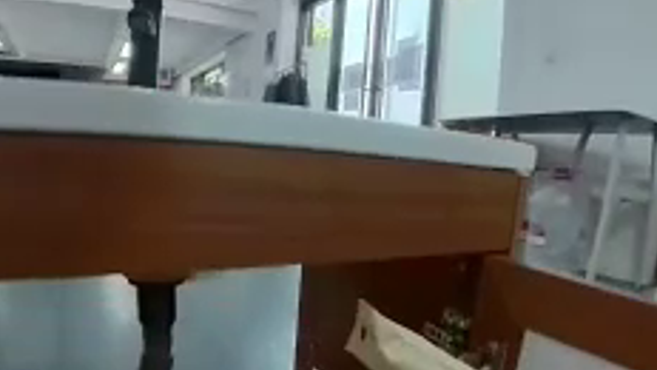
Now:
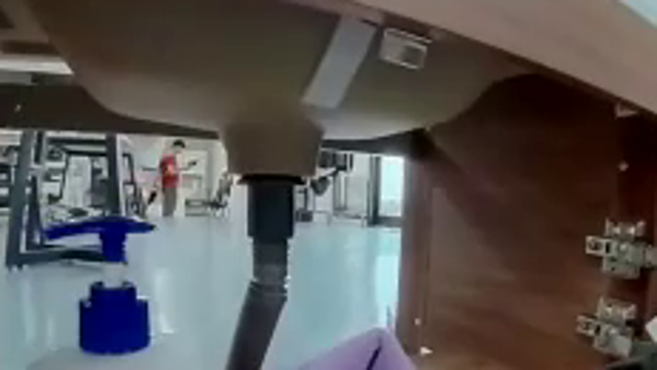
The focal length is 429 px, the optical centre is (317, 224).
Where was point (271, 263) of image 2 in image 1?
[157, 342]
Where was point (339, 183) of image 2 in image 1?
hidden
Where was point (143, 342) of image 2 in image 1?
out of view
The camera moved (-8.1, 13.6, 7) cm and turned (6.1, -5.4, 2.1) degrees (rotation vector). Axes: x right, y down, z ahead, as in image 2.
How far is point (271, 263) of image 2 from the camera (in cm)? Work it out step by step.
In image 1: (157, 342)
Lens distortion: too large to triangulate
Estimated depth ≈ 33.7 cm
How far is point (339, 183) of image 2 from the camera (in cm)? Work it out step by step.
In image 1: hidden, so can't triangulate
Estimated depth ≈ 565.8 cm
